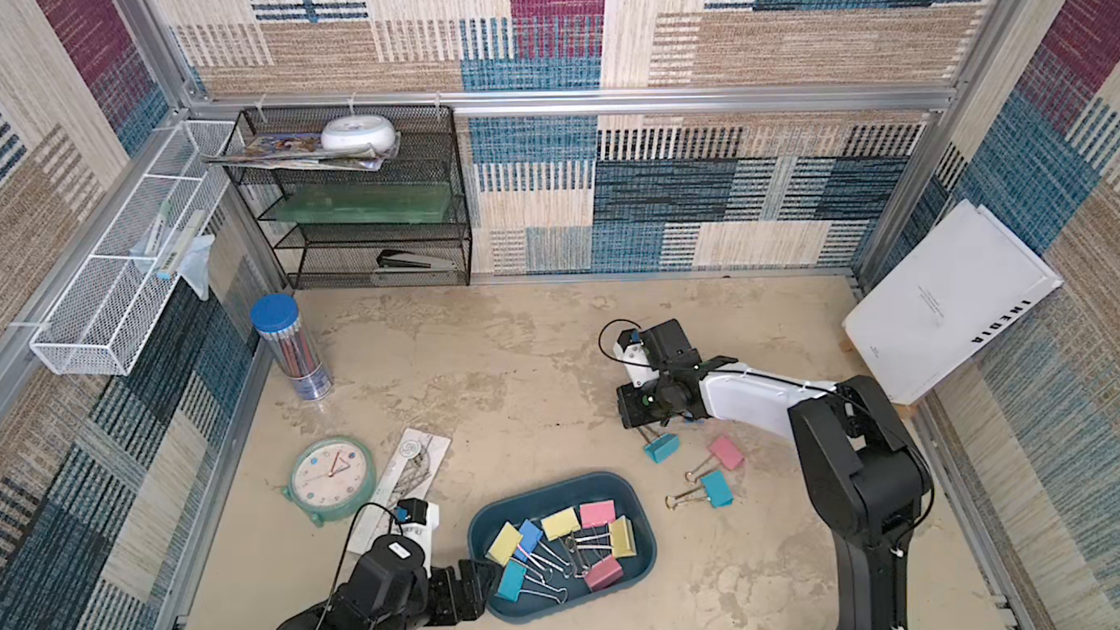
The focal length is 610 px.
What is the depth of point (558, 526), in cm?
89.0
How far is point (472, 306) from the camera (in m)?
1.19
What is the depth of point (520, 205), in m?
1.14
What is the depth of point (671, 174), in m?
1.10
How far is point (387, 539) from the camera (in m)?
0.65
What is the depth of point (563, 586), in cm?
84.9
